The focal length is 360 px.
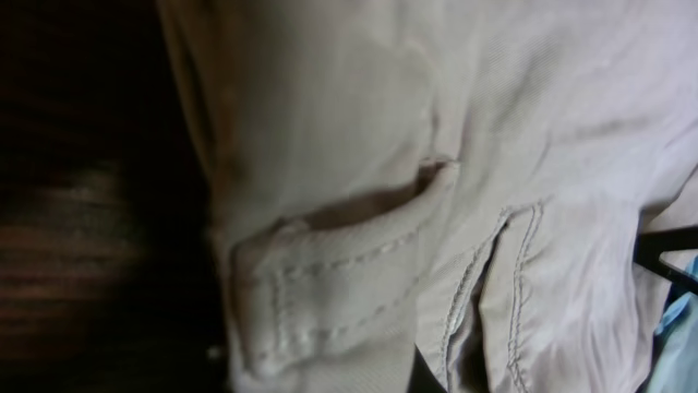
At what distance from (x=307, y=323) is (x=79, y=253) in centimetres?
4.3

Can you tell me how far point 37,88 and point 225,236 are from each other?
38 mm

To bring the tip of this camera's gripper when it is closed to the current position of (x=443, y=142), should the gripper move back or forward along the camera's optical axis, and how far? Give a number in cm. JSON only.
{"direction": "forward", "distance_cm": 2.2}

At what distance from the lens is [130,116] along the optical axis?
6.3 cm

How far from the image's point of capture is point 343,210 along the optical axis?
0.084m

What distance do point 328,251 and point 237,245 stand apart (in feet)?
0.061

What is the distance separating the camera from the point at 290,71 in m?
0.073

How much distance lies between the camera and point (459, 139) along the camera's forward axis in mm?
124

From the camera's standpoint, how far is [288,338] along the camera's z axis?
0.070 meters

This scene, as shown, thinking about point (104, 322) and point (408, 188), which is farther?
point (408, 188)

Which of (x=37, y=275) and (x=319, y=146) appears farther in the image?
(x=319, y=146)

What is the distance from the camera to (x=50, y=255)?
59 mm

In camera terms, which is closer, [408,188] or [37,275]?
[37,275]

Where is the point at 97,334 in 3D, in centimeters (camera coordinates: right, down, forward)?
(-4.8, 2.6, 6.6)

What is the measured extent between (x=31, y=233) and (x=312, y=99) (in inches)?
2.16

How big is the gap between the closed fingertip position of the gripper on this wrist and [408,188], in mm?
40

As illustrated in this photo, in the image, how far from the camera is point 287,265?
7.1 cm

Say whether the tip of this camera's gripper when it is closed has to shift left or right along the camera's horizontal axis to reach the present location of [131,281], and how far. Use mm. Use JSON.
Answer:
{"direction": "left", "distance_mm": 41}

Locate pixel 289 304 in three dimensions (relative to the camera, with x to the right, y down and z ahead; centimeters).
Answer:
(-1.2, 2.1, 7.0)

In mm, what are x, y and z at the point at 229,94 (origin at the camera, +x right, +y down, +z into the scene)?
(-24, -20, 70)

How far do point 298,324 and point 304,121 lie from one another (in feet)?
0.139

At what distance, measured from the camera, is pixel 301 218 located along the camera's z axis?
7.8 cm

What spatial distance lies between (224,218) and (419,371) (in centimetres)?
4.7

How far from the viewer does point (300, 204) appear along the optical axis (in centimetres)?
7.9

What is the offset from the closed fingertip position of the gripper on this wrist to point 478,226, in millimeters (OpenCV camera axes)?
(53, -22, 48)
